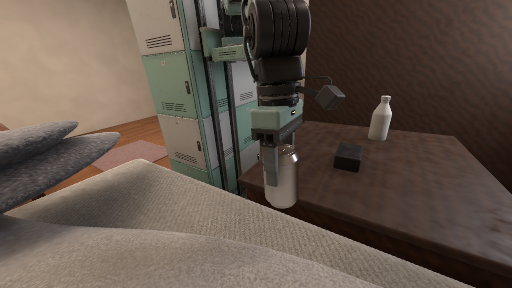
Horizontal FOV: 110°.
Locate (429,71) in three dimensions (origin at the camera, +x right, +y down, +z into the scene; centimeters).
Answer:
(99.1, -41.4, 102.8)

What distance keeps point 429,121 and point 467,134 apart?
189 mm

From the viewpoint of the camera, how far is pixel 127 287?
0.924 ft

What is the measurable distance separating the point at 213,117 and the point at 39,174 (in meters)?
0.621

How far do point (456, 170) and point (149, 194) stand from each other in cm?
111.7

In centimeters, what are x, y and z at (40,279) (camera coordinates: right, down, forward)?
(-35.5, 22.3, 29.7)

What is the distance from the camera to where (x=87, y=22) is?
10.637 feet

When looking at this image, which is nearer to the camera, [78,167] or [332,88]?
[332,88]

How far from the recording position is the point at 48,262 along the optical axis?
1.073 ft

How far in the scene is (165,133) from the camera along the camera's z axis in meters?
1.090

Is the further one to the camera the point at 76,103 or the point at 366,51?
the point at 76,103

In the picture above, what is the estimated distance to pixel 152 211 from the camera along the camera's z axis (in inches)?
22.41

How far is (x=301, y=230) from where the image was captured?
1.564 ft

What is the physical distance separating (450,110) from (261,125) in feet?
4.507

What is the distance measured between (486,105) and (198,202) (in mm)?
1523

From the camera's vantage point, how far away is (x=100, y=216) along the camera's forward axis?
1.839 feet

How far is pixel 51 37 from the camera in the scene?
2.918 metres

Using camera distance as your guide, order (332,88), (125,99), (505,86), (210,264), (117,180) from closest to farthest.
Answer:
(332,88) < (210,264) < (117,180) < (505,86) < (125,99)

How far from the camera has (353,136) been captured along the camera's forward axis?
99.8 centimetres

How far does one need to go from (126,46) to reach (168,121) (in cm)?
405.2

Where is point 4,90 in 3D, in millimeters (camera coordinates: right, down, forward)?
(-3668, -780, 2627)

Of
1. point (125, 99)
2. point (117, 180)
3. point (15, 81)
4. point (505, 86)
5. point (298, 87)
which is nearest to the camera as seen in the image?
point (298, 87)

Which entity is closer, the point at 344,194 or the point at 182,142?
the point at 344,194
